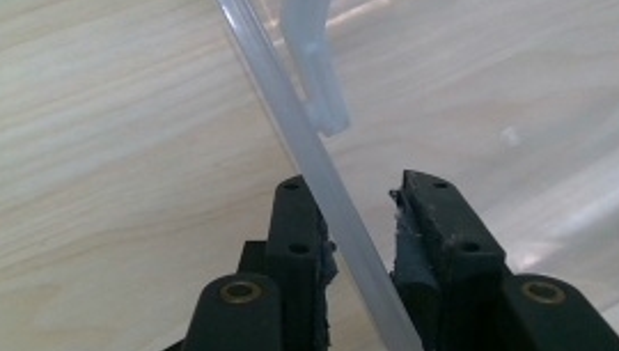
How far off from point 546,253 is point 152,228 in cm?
13.8

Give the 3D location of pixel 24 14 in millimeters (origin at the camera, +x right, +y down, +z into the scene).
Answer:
(-103, -58, 183)

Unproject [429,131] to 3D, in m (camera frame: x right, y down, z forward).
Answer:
(0.043, -0.016, 0.179)

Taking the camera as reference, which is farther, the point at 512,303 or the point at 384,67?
the point at 384,67

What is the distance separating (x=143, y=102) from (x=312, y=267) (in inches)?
4.81

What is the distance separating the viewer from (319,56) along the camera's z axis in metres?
0.183

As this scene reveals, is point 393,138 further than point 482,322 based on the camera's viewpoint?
Yes

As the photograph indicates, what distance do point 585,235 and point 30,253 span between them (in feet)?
0.636

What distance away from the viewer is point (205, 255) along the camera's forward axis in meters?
0.171

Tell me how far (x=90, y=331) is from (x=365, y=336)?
93mm

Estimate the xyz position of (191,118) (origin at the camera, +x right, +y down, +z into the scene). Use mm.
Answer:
(-42, -20, 178)

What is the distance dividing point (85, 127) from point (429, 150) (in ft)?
0.400

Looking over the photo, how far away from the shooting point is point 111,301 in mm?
168

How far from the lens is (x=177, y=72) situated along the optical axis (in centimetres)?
18.1

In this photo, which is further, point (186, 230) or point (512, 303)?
point (186, 230)

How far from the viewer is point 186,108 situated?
0.178 meters

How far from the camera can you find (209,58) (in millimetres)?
182

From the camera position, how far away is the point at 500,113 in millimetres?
181

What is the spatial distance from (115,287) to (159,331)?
21 mm

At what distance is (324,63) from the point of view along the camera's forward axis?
0.599ft

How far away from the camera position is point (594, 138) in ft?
0.592
